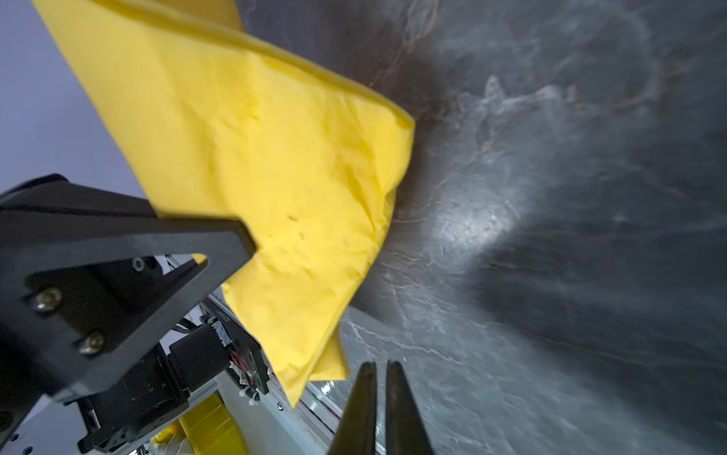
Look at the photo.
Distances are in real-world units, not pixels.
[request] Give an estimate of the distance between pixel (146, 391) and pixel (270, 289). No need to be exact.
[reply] My estimate is 31 cm.
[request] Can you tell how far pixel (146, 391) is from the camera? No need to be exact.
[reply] The camera is 33 cm from pixel (146, 391).
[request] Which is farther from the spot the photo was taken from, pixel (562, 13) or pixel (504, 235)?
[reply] Pixel (504, 235) is deeper.
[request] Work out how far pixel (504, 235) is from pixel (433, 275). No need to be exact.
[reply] About 3 cm.
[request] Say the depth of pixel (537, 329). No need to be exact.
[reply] 9 cm from the camera.
